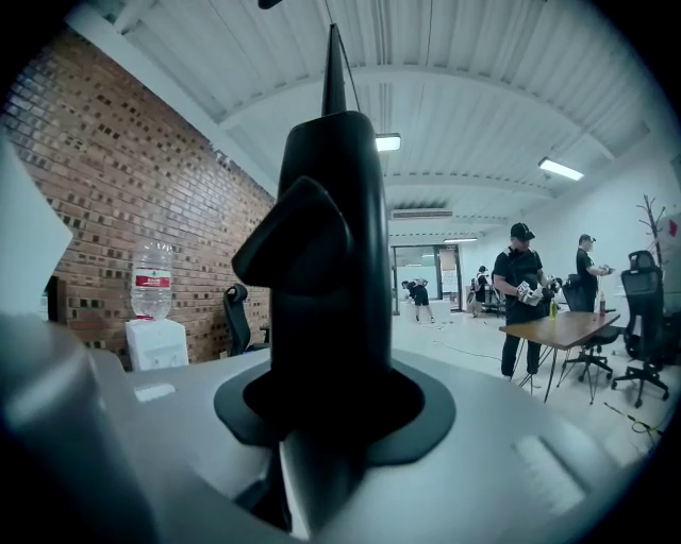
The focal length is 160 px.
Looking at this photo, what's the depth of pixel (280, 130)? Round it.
1.3 meters
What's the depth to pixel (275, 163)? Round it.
1.8 meters
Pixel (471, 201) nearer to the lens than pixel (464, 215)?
Yes
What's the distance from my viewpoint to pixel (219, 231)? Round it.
1.2 meters
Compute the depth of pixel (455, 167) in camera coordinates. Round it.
1.8 meters
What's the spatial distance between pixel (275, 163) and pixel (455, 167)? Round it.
2.6 meters
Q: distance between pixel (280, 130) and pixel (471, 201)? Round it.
3.6 meters
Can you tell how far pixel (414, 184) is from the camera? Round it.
2.1 meters
